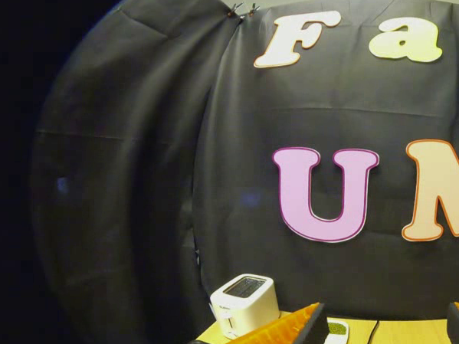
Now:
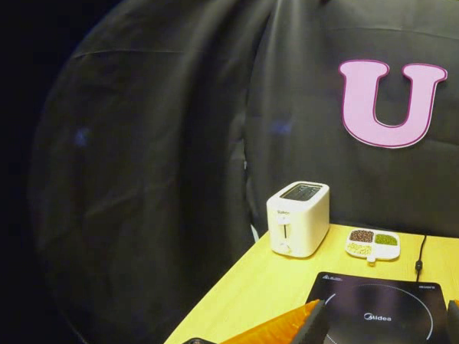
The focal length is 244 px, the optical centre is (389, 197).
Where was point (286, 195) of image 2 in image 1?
[230, 290]
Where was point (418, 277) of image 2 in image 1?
out of view
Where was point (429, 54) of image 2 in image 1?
[361, 133]
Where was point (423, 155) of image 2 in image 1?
[363, 247]
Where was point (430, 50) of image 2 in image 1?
[362, 129]
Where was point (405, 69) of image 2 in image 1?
[336, 156]
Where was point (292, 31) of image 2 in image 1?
[230, 112]
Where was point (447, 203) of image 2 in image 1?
[395, 290]
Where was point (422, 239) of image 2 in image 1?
[373, 327]
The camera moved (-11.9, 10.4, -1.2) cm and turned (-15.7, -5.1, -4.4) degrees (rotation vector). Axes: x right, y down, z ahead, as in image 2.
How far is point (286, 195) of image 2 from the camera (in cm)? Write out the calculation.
Match in image 1: (230, 290)
Lens distortion: too large to triangulate
Depth by eye ≈ 61.2 cm
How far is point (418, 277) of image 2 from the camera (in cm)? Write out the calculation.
Match in image 1: out of view, so can't triangulate
Depth by eye ≈ 55.8 cm
